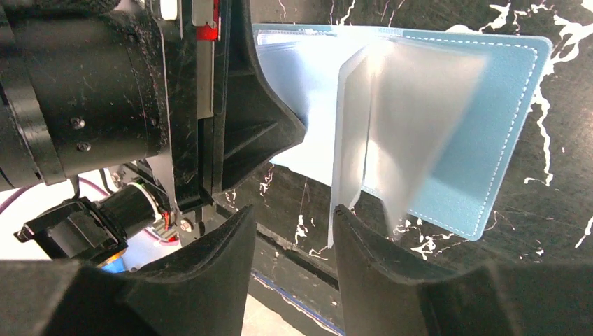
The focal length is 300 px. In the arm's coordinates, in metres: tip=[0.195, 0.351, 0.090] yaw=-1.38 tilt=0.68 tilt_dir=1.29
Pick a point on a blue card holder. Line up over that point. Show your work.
Blue card holder: pixel (454, 199)
Spot straight below the gripper: (331, 173)
Offset right in the picture ≈ 0.063 m
Offset up in the picture ≈ -0.015 m
Picture right, in the arm's axes = (cos(yaw), sin(yaw)) = (cos(-1.38), sin(-1.38)) = (0.190, -0.982)
Picture up, in the arm's axes = (-sin(yaw), cos(yaw)) = (0.982, 0.190)
Move = offset right * picture right + offset up * picture up = 0.063 * (0.190, -0.982) + (-0.015) * (0.982, 0.190) = (-0.003, -0.065) m
New position = tip + move = (0.195, 0.351) + (-0.003, -0.065) = (0.192, 0.286) m
Distance to move = sqrt((-0.003)^2 + (-0.065)^2) = 0.065 m
Lined up already (within 0.02 m)? 0.065 >= 0.02, so no
